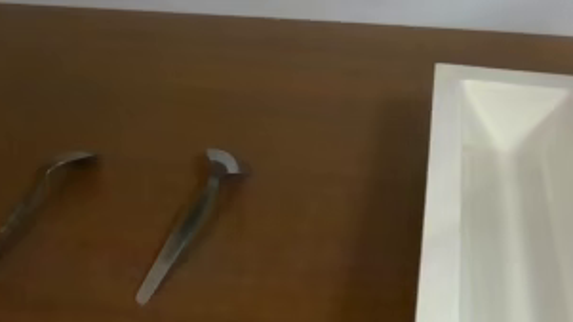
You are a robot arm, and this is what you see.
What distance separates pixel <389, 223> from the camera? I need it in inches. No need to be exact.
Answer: 14 inches
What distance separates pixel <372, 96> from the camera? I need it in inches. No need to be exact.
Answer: 19 inches
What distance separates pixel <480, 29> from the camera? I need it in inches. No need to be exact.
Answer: 23 inches
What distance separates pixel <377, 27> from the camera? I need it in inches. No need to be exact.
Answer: 24 inches
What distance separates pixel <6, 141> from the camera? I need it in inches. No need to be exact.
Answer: 18 inches
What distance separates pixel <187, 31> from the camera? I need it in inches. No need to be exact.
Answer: 24 inches
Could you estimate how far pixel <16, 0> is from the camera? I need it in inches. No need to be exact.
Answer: 27 inches
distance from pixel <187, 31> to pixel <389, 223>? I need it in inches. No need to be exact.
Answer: 13 inches
